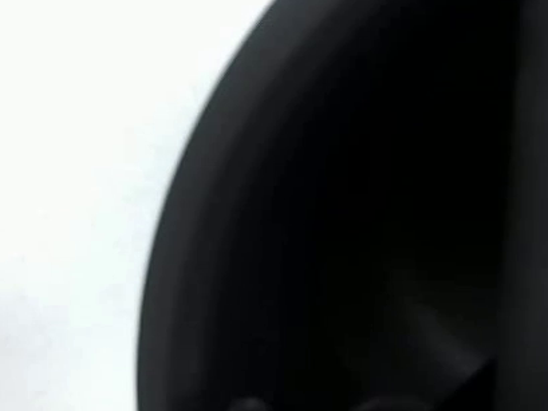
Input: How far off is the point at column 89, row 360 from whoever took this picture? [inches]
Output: 19.7 inches from the camera.
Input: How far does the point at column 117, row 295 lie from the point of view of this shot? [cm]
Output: It's roughly 48.4 centimeters from the lens.
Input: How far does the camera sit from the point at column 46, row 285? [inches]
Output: 19.2 inches, roughly.
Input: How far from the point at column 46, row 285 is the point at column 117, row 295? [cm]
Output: Around 3.5 centimeters, point to point.
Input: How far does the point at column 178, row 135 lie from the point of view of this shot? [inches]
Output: 17.7 inches from the camera.
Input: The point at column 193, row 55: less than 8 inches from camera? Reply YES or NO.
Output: NO
